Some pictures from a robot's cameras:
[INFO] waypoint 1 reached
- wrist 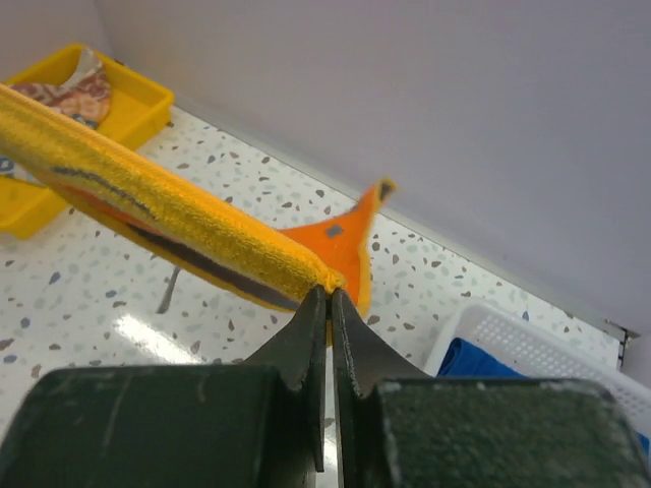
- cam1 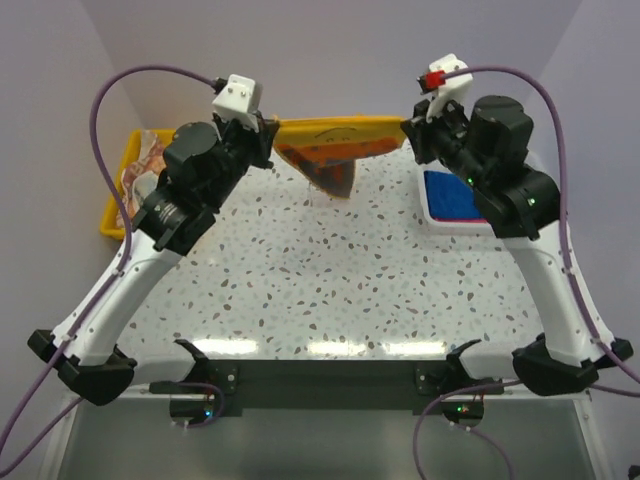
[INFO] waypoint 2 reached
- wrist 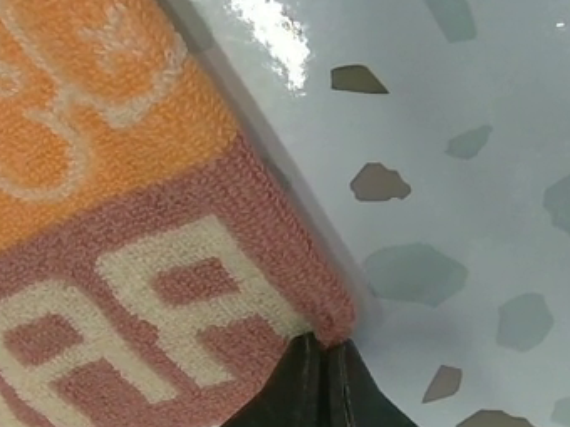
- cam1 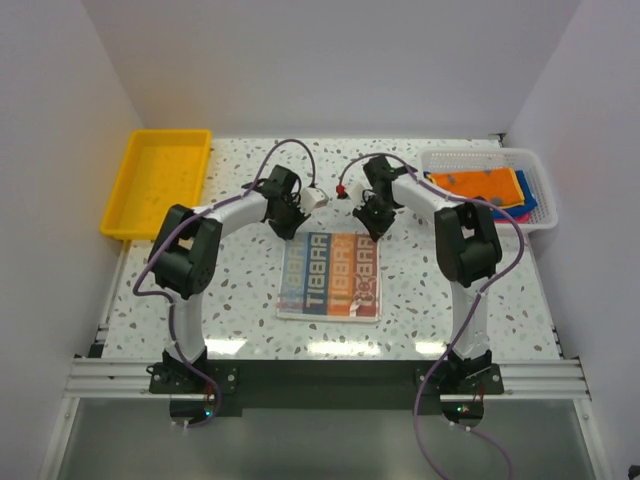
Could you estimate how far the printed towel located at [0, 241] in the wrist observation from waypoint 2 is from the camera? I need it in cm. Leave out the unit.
14.2
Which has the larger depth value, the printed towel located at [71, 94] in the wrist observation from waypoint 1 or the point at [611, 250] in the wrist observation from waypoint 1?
printed towel located at [71, 94] in the wrist observation from waypoint 1
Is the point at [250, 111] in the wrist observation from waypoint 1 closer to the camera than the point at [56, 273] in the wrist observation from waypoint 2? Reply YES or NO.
NO
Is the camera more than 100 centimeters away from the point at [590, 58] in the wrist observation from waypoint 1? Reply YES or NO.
NO
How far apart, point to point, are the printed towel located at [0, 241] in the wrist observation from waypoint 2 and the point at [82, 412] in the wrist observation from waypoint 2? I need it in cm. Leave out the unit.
5.1
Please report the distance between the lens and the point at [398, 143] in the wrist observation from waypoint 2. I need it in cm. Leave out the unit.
12.0
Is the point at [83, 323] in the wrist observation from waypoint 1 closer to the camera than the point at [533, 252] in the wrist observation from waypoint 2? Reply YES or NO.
NO
